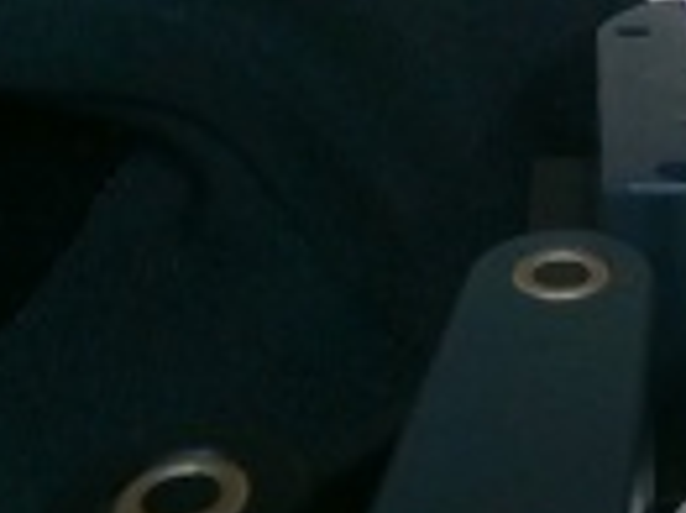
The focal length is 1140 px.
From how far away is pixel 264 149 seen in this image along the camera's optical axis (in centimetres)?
10.3

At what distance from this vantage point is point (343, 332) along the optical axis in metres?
0.100

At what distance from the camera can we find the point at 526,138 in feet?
0.329

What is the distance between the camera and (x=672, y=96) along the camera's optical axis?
8.9cm

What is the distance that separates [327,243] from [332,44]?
0.71 inches

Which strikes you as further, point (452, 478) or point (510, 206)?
point (510, 206)

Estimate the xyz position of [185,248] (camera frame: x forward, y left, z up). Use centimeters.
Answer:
(10.3, 1.3, 0.1)

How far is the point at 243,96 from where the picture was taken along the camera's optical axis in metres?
0.103

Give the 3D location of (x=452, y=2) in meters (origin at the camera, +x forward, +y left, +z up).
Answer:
(0.103, -0.010, 0.023)

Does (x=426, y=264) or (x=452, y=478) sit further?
(x=426, y=264)

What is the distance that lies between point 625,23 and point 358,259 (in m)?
0.032

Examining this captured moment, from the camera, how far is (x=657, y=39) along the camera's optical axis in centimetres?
9.6

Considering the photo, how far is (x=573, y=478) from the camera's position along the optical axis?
0.195 ft

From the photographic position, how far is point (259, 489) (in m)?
0.065

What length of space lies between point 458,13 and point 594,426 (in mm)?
51

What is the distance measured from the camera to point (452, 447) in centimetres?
6.3

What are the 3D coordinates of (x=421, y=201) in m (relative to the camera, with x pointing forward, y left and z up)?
(0.101, -0.007, 0.005)

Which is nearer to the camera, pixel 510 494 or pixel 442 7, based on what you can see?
pixel 510 494

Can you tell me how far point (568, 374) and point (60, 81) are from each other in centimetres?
5.8

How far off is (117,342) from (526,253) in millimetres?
39
